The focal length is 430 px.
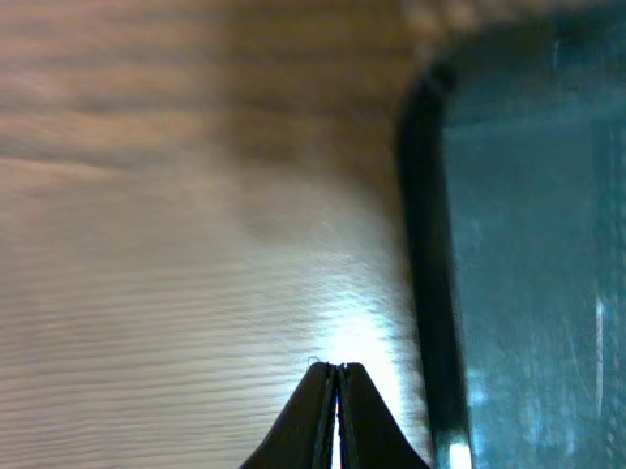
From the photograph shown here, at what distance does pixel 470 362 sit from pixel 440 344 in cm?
1.5

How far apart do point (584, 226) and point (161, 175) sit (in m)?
0.160

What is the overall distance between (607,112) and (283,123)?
0.116 m

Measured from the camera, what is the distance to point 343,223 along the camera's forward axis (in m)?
0.161

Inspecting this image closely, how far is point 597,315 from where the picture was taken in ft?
0.524

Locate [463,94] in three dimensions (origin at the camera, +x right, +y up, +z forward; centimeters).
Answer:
(5.4, 5.0, 14.8)

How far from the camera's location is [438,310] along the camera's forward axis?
16.5 cm

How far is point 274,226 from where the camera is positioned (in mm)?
163

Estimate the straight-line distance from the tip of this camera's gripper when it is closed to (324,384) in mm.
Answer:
16

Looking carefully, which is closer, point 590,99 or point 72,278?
point 590,99

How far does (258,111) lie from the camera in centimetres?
15.5

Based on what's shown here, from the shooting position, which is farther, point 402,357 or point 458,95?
point 402,357

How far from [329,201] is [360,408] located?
0.325 ft

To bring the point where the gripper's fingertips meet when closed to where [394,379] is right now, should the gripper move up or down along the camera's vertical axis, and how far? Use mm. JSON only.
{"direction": "down", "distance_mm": 26}

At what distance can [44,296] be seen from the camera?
0.175 meters

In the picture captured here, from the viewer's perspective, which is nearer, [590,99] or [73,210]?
[590,99]

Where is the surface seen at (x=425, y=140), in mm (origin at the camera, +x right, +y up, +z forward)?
(41, 34, 152)

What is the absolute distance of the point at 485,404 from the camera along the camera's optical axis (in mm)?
171

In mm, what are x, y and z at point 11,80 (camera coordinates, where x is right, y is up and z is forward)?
(-111, 57, 159)

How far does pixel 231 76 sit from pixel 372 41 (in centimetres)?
5.2

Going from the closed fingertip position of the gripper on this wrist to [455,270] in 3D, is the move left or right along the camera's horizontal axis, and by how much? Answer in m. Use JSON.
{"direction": "right", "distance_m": 0.052}

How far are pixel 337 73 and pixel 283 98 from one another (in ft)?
0.069

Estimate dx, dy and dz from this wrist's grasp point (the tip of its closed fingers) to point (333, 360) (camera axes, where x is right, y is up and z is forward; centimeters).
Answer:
(0.5, -1.7, 7.7)

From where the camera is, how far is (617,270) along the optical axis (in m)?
0.156

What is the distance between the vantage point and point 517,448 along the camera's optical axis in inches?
6.86
